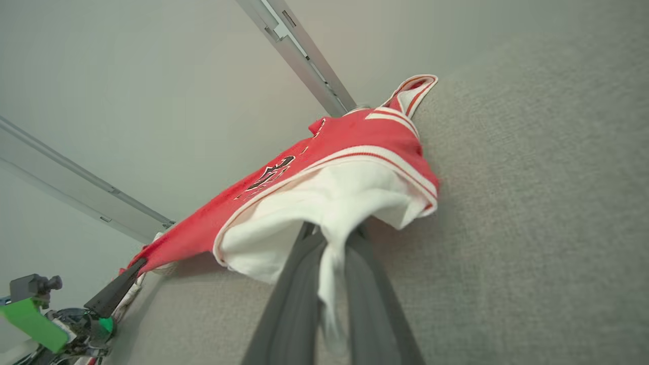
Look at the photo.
the surface at (333, 46) further from lens than the surface at (516, 194)
True or false? true
Could you estimate how much farther the surface at (281, 96) is from the camera than the surface at (60, 340)? Measure in centimeters. Looks like 37.6 cm.
checking depth order, the surface at (151, 35) or the surface at (185, 145) nearer the camera? Closer: the surface at (151, 35)
What distance separates the surface at (362, 101) from the camera? Measure in centimeters. Depth: 62.6 cm.
Judging from the image, how far is the surface at (516, 194) from the surface at (362, 101)? Measure in centimeters. I'd say 53.1 cm.
